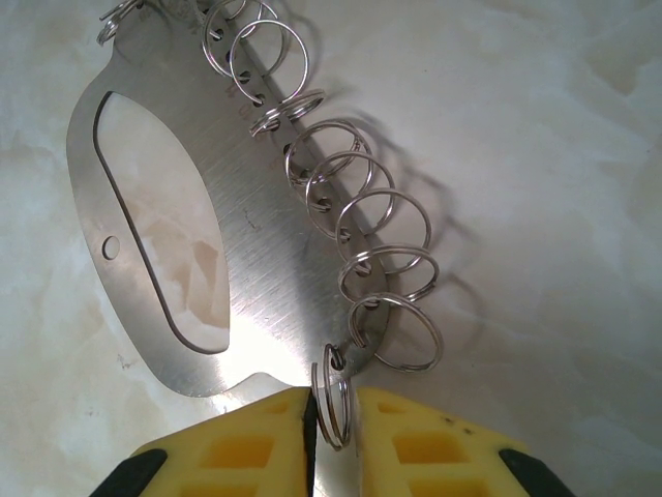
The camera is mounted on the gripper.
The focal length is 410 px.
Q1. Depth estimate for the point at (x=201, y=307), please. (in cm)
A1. approximately 12.1 cm

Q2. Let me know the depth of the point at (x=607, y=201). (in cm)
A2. approximately 8.9 cm

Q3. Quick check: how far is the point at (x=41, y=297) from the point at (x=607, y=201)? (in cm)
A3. approximately 17.6 cm

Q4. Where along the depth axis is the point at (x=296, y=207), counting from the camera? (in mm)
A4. approximately 115 mm

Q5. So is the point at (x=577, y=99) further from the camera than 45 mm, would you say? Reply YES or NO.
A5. YES

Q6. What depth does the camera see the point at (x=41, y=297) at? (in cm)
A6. approximately 14.5 cm

